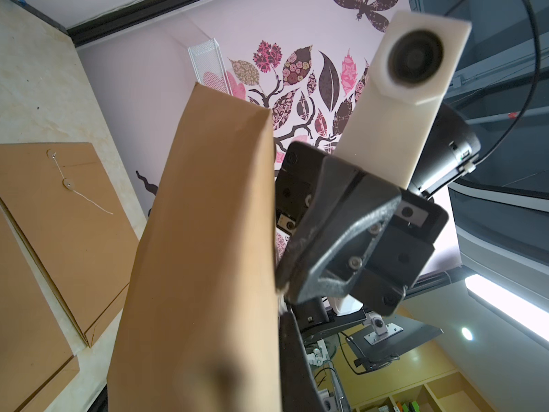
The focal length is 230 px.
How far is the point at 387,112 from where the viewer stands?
0.124 meters

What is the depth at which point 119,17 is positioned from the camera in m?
0.619

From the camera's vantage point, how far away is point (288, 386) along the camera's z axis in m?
0.062

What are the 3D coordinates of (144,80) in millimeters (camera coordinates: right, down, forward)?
(-384, -347, 667)

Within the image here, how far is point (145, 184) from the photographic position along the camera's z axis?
0.725 meters

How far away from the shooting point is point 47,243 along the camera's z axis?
37.6 centimetres

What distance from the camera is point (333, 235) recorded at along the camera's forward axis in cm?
8.5

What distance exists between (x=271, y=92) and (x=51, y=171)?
553mm

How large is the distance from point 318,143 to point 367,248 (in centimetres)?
64.0

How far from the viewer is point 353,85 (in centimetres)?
69.3

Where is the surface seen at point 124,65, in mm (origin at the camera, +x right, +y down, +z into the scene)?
(-437, -385, 657)

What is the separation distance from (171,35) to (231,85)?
8.27 inches

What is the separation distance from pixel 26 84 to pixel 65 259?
0.320m

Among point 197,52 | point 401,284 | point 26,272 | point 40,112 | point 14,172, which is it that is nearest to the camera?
point 401,284

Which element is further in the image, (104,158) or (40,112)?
(104,158)

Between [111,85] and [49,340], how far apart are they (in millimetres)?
630

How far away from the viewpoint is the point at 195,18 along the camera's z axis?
2.117 ft

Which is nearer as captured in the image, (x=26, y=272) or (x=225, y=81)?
(x=26, y=272)

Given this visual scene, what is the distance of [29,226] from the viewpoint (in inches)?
14.10

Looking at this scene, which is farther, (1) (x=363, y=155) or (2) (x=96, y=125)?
(2) (x=96, y=125)

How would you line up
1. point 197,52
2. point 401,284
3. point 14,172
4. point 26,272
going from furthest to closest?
point 197,52
point 14,172
point 26,272
point 401,284

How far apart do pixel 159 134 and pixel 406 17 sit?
0.737 m

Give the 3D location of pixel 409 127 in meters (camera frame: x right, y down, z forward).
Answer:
(0.072, -0.039, 0.121)
